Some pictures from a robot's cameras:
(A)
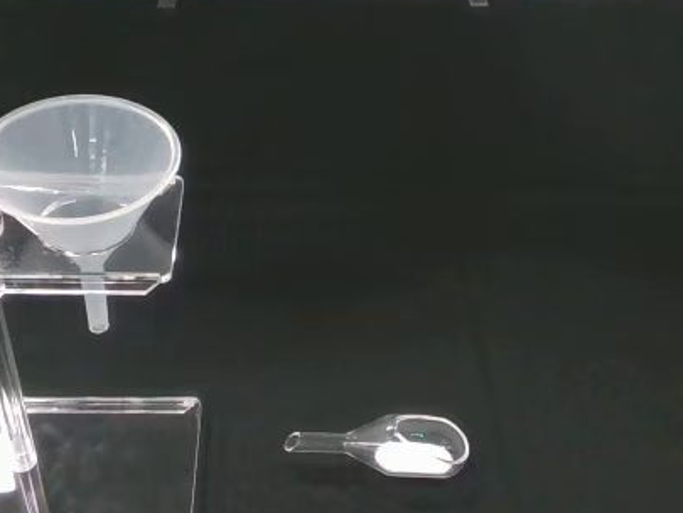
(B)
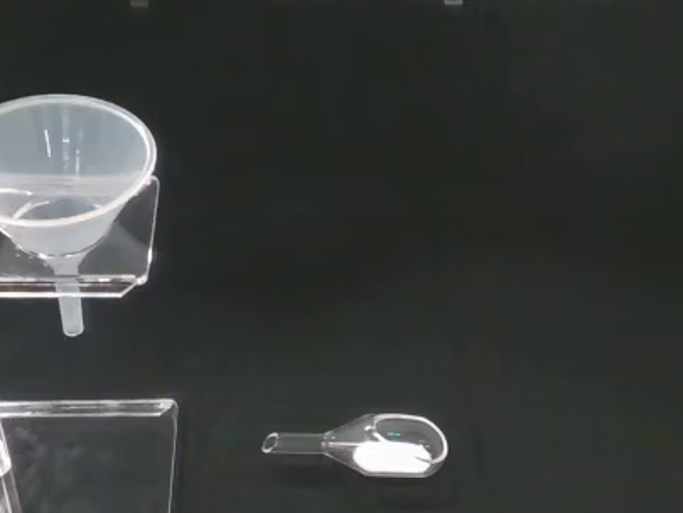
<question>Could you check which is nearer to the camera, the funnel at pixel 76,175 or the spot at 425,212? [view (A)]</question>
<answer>the funnel at pixel 76,175</answer>
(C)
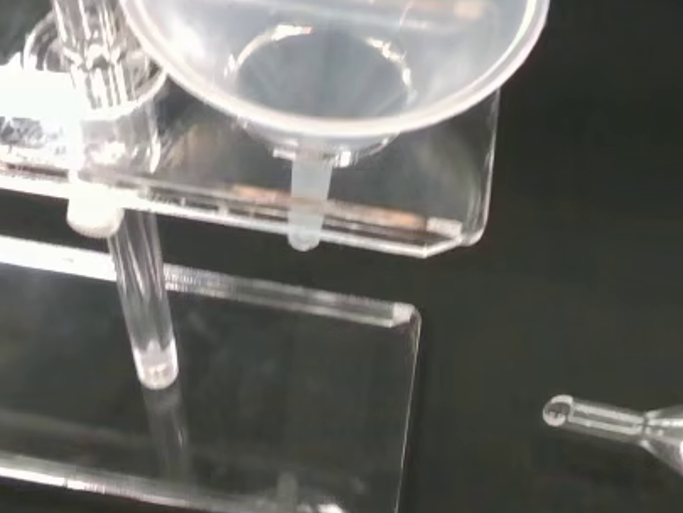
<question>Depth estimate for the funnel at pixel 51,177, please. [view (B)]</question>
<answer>about 47.8 cm</answer>
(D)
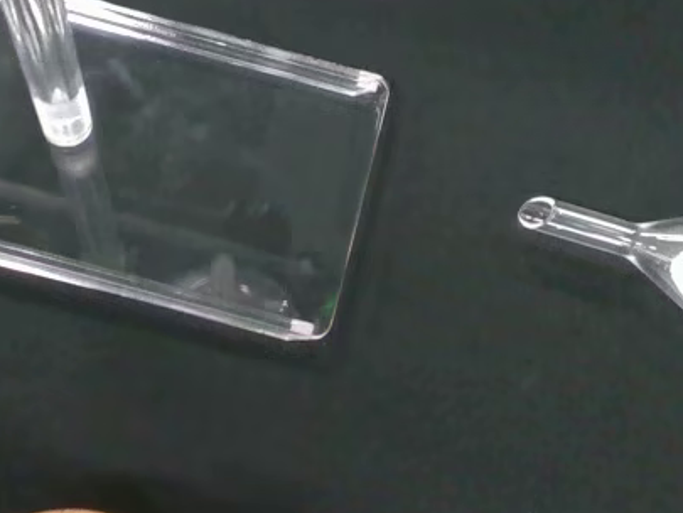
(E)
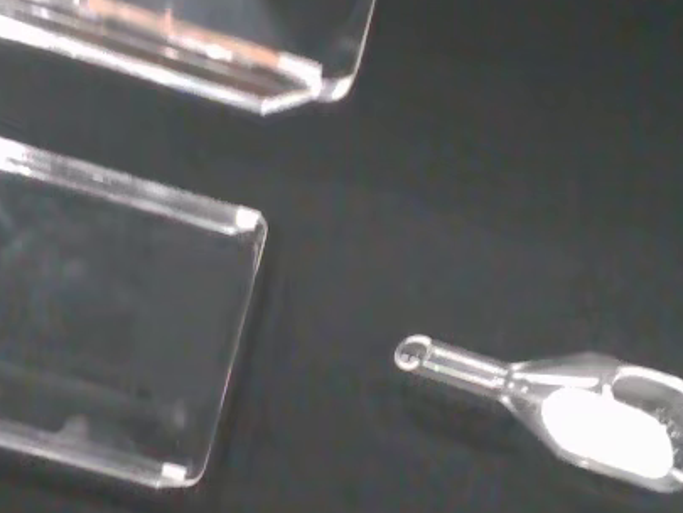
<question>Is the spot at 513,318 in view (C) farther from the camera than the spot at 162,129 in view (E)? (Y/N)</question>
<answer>Y</answer>
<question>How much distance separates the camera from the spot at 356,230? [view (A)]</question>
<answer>about 76.4 cm</answer>
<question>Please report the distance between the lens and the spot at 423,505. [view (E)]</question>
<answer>about 32.4 cm</answer>
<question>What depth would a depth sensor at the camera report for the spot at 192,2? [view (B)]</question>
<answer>about 100.4 cm</answer>
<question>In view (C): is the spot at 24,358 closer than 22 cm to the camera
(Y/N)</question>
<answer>N</answer>
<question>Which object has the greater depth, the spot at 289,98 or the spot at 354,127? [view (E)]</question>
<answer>the spot at 354,127</answer>
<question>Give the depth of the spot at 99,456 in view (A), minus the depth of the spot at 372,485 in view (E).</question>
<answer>27.6 cm</answer>
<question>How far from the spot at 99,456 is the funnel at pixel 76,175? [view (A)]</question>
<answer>about 19.3 cm</answer>
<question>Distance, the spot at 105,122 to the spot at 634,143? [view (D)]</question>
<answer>about 18.1 cm</answer>
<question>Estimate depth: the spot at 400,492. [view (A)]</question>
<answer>about 59.4 cm</answer>
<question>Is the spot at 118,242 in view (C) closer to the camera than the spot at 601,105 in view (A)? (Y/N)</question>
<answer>Y</answer>
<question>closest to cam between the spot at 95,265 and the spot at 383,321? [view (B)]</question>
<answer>the spot at 95,265</answer>
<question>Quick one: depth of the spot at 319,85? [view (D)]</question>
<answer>about 35.2 cm</answer>
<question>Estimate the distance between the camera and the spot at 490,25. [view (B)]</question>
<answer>about 100.1 cm</answer>
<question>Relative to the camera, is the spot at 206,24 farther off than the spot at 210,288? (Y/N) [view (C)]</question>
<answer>N</answer>
